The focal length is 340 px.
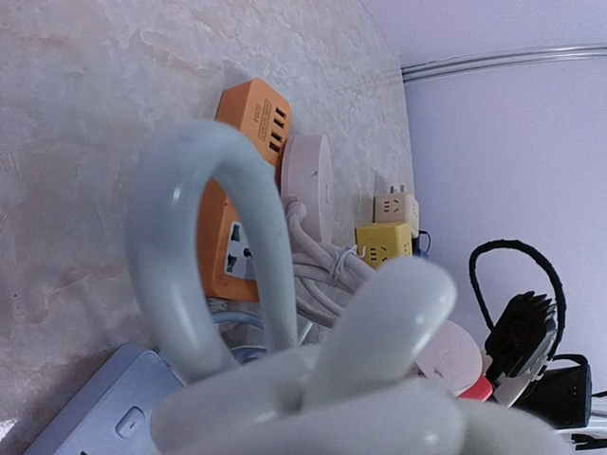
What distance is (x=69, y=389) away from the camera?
0.131 metres

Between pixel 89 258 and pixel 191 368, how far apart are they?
12.1 centimetres

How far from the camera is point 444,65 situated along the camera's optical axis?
0.728 m

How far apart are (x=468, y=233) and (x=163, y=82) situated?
702 millimetres

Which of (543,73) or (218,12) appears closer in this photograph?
(218,12)

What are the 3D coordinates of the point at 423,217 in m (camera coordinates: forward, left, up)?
(0.768, -0.283, 0.026)

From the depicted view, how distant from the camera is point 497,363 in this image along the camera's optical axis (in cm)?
18.3

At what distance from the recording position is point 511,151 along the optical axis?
25.90 inches

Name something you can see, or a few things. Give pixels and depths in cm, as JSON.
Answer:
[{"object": "orange socket block", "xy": [248, 118], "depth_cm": 22.4}]

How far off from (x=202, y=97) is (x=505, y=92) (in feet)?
2.460

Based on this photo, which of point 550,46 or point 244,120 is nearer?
point 244,120

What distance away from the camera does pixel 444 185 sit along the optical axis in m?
0.744

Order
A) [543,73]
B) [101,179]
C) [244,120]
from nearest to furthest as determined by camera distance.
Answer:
[101,179], [244,120], [543,73]

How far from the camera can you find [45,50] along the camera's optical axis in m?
0.123

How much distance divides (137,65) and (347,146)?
0.968ft

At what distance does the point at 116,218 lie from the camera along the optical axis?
168mm

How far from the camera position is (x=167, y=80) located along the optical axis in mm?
197

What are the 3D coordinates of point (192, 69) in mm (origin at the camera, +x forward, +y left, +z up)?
(214, 81, 114)
